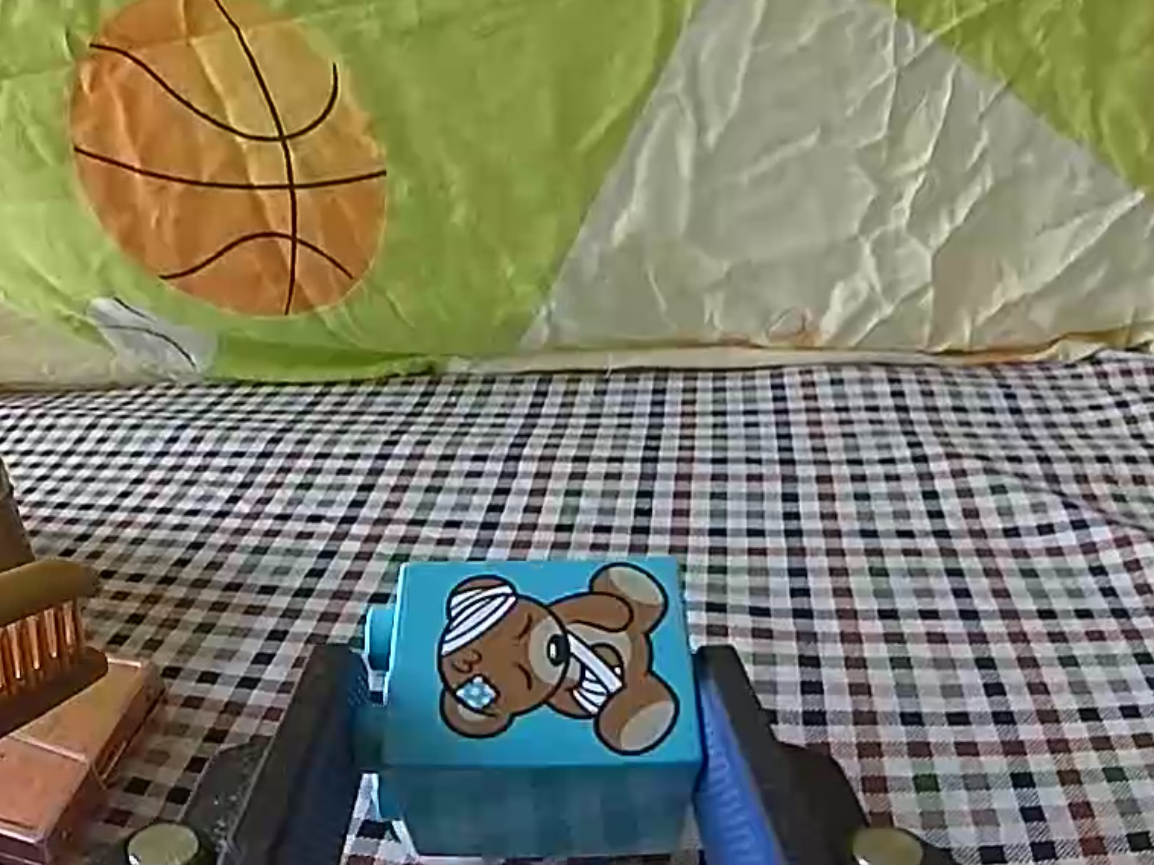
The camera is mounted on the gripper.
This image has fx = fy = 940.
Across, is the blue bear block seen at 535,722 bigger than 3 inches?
No.
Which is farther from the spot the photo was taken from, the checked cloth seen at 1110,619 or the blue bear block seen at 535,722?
The checked cloth.
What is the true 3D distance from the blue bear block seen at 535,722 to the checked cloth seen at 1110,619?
About 9.4 inches.
